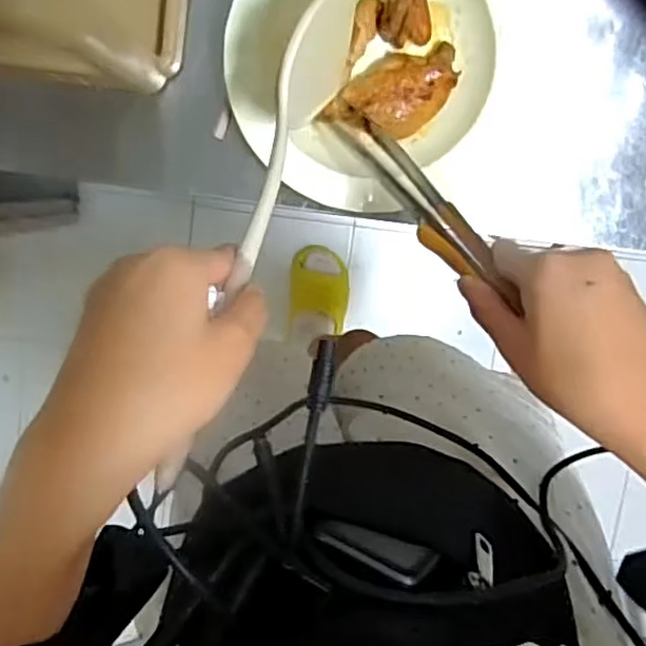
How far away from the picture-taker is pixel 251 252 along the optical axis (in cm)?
31.9

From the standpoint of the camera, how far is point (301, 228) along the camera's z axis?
1.295 m

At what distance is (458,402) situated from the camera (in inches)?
22.06

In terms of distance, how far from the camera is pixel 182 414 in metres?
0.246

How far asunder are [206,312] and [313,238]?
104.5cm

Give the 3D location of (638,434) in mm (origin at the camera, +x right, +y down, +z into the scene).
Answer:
(130, 45, 296)

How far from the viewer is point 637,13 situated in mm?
487

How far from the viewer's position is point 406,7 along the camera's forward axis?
17.53 inches

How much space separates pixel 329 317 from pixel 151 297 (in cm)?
94.8

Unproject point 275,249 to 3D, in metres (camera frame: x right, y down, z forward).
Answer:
(-0.097, -0.148, 1.307)

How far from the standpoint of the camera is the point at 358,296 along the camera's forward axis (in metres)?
1.304

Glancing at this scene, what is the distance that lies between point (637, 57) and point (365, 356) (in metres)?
0.363

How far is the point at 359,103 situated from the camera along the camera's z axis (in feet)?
1.508

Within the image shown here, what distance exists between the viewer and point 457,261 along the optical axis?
0.380 meters

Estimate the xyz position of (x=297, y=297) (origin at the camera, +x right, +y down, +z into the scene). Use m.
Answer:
(-0.050, -0.049, 1.197)
